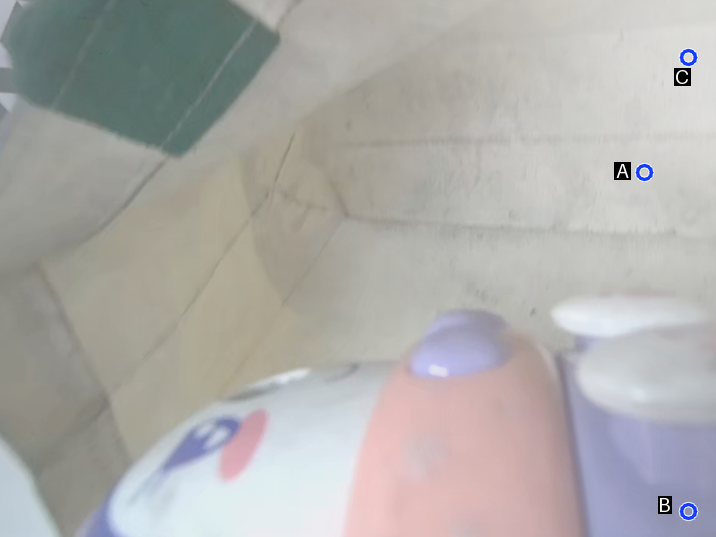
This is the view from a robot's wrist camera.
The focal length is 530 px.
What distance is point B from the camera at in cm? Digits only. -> 5.4
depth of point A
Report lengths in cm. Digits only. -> 24.5
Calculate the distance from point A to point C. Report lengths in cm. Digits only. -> 5.2
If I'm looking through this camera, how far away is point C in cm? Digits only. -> 21.1
